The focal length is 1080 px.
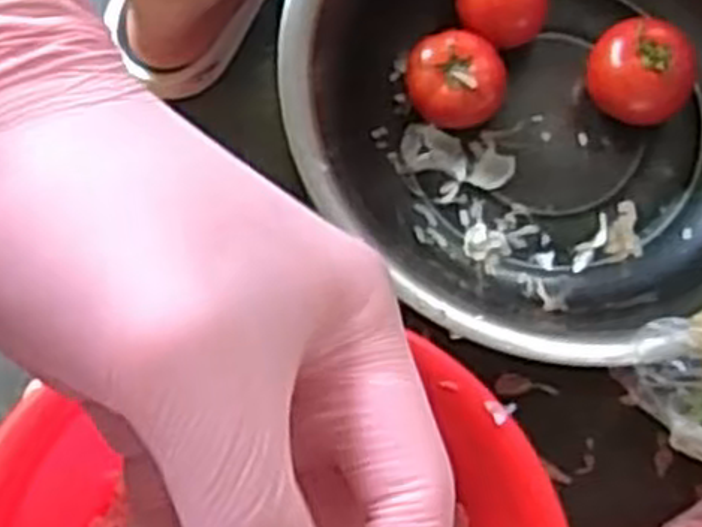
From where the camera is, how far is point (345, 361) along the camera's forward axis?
21.5 cm

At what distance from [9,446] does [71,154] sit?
1.530 ft

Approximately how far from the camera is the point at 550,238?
76.2cm

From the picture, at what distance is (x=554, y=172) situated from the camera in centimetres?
77.4

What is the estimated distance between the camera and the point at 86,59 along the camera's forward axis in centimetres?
20.6

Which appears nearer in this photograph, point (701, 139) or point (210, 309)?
point (210, 309)

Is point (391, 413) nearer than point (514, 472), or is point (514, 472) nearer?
point (391, 413)

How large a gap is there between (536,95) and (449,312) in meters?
0.25

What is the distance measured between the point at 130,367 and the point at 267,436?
0.085 feet

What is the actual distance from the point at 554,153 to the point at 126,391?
630 mm

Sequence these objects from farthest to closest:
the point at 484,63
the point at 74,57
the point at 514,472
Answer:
the point at 484,63
the point at 514,472
the point at 74,57

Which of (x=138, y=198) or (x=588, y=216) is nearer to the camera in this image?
(x=138, y=198)

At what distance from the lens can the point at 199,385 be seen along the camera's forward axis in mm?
182

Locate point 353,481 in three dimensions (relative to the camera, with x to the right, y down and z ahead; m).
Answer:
(0.001, 0.043, 0.213)

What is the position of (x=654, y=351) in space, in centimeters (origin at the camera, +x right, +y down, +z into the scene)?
(17.5, 5.0, 62.4)

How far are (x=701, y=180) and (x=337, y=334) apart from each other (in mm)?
616

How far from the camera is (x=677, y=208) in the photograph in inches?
30.18

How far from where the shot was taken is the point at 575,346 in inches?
25.57

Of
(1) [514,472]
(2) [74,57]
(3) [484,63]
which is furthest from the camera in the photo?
(3) [484,63]

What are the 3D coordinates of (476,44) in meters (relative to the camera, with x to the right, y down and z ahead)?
(0.087, -0.151, 0.743)

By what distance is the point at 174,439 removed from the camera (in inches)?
7.28

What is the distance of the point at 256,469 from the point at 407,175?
59.2 centimetres

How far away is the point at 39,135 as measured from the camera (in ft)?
0.64
